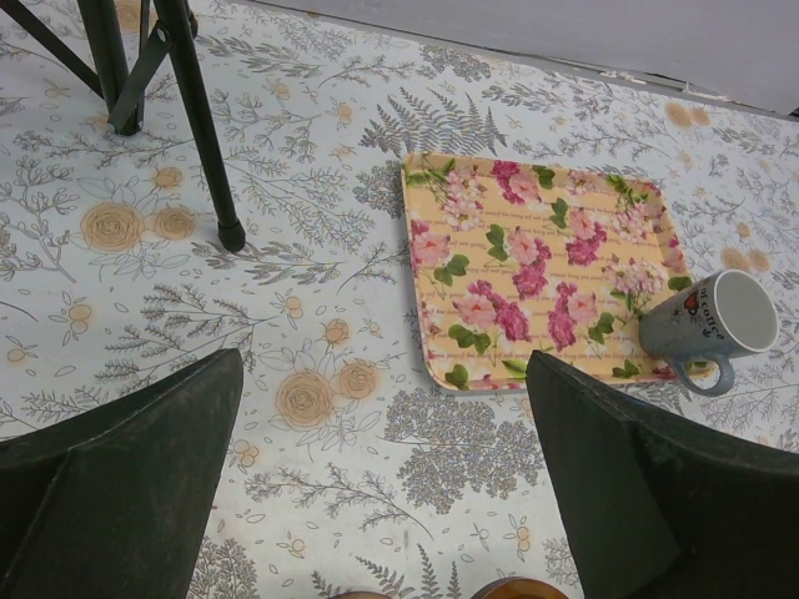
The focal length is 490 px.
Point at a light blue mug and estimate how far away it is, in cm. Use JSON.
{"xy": [719, 318], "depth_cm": 36.7}
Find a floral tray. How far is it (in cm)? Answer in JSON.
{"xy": [547, 258], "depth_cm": 44.9}
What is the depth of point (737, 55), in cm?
62.1
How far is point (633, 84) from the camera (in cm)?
61.2
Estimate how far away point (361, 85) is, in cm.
46.1
